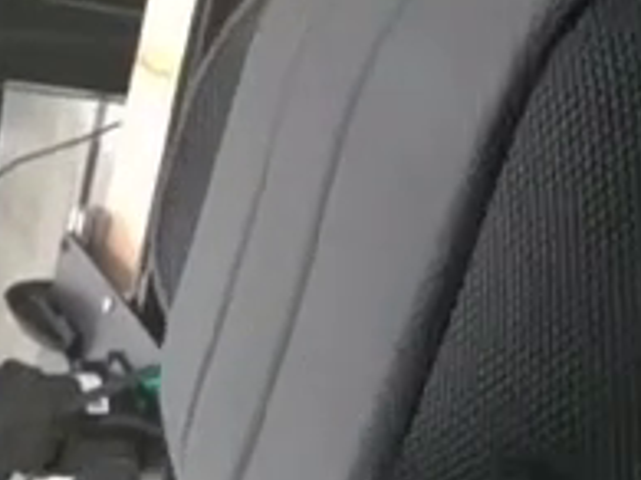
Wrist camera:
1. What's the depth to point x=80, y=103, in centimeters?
Roughly 98 centimeters.
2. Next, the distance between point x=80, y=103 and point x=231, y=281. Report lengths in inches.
Roughly 34 inches.
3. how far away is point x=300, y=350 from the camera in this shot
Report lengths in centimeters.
Roughly 12 centimeters.
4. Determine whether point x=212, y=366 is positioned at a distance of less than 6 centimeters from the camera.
No.
